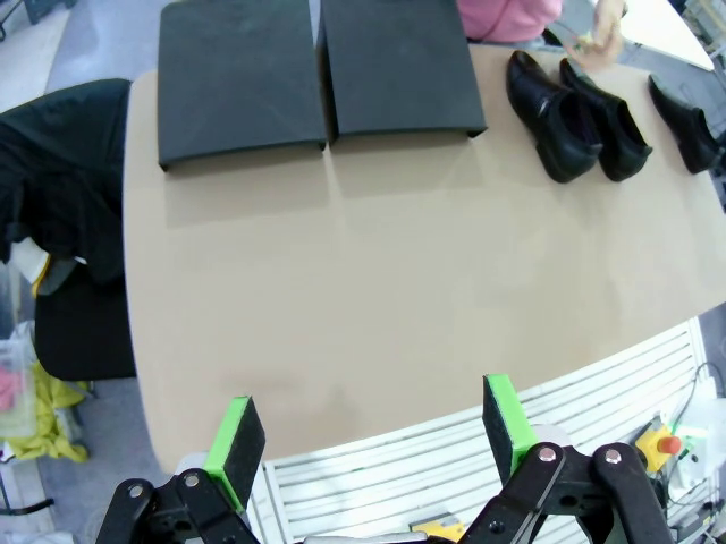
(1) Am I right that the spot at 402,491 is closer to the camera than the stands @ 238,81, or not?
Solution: no
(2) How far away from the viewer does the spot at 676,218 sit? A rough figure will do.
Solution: 67 cm
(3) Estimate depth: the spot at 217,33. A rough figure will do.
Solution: 46 cm
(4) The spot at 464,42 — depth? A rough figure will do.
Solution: 54 cm
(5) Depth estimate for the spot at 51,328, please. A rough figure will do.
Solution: 86 cm
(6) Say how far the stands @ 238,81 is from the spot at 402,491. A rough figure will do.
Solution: 64 cm
